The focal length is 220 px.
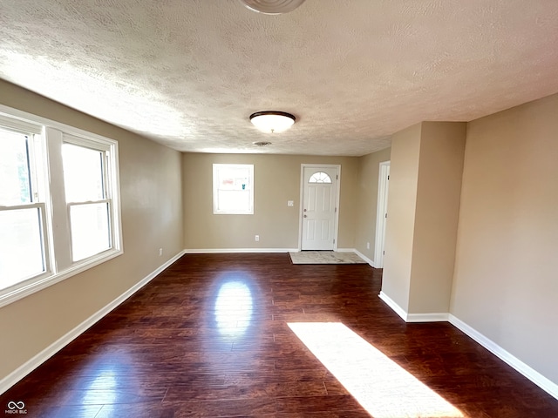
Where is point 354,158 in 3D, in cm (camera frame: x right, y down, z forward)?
(173, -115, 509)

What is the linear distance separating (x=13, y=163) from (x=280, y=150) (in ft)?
11.4

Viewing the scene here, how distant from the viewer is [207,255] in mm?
4938

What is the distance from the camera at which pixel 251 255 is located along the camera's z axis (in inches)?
195

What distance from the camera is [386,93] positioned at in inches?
66.1

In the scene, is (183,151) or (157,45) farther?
(183,151)

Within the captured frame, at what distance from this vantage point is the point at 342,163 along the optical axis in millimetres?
5062

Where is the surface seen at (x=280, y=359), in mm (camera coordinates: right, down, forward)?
(12, 1327, 1961)

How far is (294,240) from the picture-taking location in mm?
5223

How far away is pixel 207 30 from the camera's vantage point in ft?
3.40

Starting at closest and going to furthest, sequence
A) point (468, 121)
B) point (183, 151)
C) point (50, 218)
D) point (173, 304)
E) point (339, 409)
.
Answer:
point (339, 409) → point (50, 218) → point (468, 121) → point (173, 304) → point (183, 151)

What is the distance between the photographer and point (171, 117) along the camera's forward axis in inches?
91.9

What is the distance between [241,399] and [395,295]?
7.05 ft

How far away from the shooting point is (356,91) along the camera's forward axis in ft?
5.38

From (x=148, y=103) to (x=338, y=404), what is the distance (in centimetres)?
281

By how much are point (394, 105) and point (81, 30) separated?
6.94 ft

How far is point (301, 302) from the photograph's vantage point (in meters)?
2.96

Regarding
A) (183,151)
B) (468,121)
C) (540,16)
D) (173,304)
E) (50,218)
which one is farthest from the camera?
(183,151)

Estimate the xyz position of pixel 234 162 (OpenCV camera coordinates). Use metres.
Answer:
(-0.98, -1.04, 4.93)

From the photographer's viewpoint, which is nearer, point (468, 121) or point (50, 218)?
point (50, 218)

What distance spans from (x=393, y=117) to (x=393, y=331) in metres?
2.24

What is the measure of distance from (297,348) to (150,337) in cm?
147
